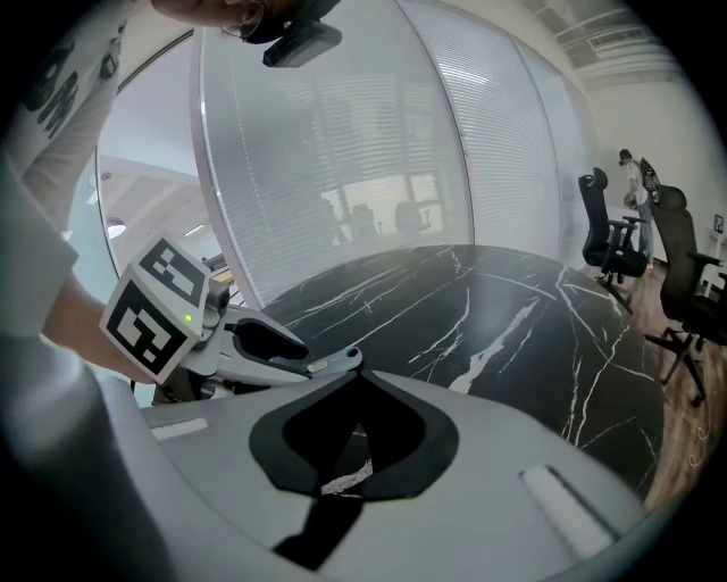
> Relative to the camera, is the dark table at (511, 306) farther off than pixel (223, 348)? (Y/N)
Y.
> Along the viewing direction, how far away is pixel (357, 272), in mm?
539 mm.
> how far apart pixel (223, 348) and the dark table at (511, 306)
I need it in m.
0.373 m.
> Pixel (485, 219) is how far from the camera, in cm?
73.4 cm.
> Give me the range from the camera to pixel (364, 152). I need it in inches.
22.0 in.
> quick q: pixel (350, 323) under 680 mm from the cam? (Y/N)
Y.
